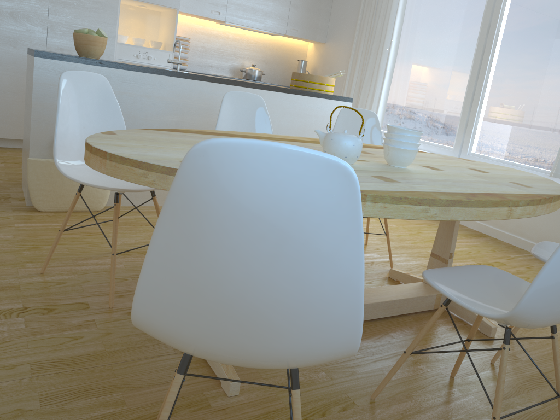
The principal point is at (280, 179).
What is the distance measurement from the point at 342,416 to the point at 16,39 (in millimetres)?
4249

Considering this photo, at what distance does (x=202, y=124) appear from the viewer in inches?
136

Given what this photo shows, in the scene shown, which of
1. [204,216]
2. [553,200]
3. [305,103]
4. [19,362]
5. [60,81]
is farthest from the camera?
[305,103]

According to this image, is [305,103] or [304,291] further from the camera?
[305,103]

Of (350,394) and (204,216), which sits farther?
(350,394)

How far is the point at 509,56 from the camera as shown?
4.09 m

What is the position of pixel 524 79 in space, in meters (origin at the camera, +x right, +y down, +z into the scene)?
(2.00, -0.82, 3.96)

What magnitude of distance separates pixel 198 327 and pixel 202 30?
531cm

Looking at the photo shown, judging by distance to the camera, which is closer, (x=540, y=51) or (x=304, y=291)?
(x=304, y=291)

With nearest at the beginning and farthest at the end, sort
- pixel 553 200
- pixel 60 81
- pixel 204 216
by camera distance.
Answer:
pixel 204 216 → pixel 553 200 → pixel 60 81

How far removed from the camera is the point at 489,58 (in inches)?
166

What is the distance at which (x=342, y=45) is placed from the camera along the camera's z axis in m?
5.87

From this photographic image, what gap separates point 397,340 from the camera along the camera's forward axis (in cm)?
206

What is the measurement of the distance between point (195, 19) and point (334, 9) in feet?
5.65

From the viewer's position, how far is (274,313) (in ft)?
2.73

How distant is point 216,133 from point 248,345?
1374 mm

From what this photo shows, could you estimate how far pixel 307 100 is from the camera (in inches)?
151

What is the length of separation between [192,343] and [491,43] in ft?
13.6

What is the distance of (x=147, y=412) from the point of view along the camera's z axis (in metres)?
1.41

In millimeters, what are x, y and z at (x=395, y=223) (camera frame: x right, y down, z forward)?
(952, 363, 4001)

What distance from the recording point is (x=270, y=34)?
19.8ft

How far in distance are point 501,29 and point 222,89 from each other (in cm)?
250

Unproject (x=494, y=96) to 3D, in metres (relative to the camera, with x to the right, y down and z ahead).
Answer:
(1.86, -0.72, 4.19)
